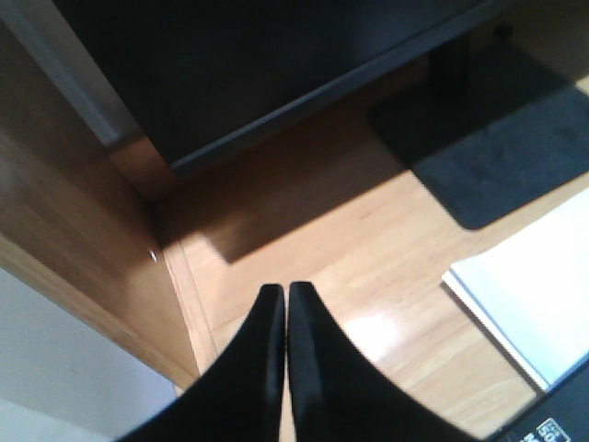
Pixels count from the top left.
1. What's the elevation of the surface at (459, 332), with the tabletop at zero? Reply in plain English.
Relative to the tabletop, the height of the surface at (459, 332) is 0 millimetres.
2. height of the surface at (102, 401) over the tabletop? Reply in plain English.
The surface at (102, 401) is 20 millimetres above the tabletop.
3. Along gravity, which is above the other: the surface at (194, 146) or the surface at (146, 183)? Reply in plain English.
Of the surface at (194, 146) and the surface at (146, 183), the surface at (194, 146) is higher.
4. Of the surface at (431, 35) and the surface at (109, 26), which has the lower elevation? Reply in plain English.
The one that's lower is the surface at (431, 35).
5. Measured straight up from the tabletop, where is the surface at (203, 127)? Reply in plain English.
The surface at (203, 127) is 174 millimetres above the tabletop.
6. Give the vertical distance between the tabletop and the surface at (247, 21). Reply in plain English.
Measured up from the tabletop, the surface at (247, 21) is at 220 millimetres.
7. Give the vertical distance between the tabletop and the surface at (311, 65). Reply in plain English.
Measured up from the tabletop, the surface at (311, 65) is at 177 millimetres.
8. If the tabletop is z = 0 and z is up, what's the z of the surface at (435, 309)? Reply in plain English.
Measured up from the tabletop, the surface at (435, 309) is at 0 millimetres.
